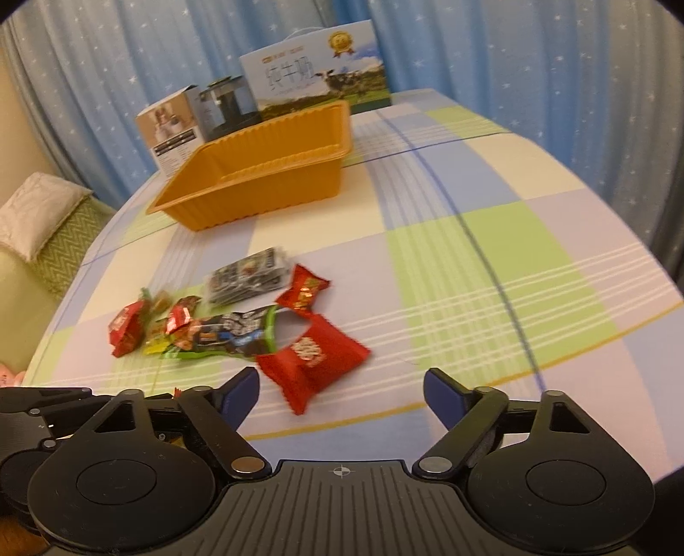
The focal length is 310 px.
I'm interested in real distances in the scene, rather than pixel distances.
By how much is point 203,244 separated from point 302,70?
423 mm

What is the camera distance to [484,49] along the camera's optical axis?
0.573 metres

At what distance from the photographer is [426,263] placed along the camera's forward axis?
0.256 metres

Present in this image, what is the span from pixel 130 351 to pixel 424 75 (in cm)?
86.4

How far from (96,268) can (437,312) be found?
55.8 centimetres

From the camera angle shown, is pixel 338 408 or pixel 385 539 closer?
pixel 385 539

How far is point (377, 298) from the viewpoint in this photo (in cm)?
24.3

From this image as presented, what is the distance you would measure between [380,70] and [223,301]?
563mm

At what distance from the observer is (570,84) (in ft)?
1.877

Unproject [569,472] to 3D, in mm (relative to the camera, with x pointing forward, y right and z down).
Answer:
(45, 47, 36)

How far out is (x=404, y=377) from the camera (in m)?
0.193

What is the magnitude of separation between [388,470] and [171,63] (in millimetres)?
1176

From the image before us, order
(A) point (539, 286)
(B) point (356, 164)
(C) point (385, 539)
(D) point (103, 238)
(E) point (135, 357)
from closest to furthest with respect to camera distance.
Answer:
(C) point (385, 539), (A) point (539, 286), (E) point (135, 357), (B) point (356, 164), (D) point (103, 238)

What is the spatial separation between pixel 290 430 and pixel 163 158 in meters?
0.692

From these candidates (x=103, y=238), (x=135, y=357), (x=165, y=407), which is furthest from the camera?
(x=103, y=238)

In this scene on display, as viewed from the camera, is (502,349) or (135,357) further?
(135,357)

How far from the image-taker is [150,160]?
109.0 centimetres

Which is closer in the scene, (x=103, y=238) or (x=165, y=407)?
(x=165, y=407)

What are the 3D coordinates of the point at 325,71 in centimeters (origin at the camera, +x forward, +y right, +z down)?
(52.9, -3.0, -44.9)

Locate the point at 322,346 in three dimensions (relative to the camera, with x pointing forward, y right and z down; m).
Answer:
(0.198, -0.011, 0.032)

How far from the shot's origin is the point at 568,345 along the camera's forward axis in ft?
0.556

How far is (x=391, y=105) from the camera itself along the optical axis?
588 millimetres

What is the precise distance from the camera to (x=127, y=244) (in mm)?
464
